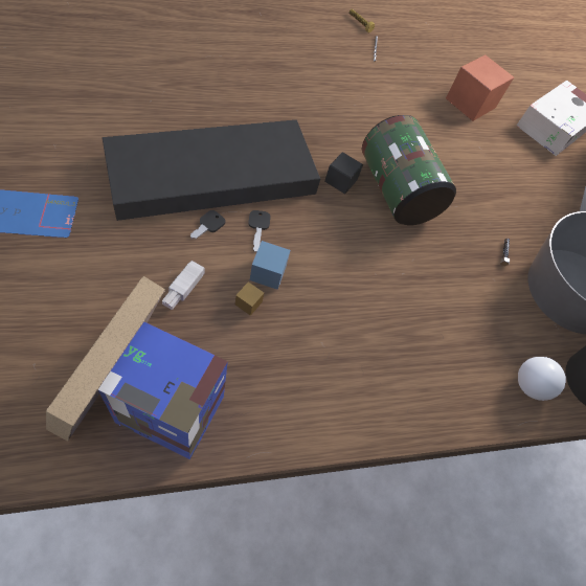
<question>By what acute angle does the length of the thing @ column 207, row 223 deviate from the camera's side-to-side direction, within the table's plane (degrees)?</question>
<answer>50 deg</answer>
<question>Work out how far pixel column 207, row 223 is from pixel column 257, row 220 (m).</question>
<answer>0.056 meters</answer>
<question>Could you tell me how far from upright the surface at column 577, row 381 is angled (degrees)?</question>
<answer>4 deg</answer>
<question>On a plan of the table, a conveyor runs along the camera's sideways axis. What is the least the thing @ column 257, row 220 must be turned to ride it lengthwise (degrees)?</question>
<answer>86 deg</answer>
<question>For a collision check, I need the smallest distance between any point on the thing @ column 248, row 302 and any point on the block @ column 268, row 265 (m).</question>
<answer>0.014 meters</answer>
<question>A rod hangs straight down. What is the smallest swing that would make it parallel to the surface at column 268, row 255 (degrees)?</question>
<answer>90 deg</answer>
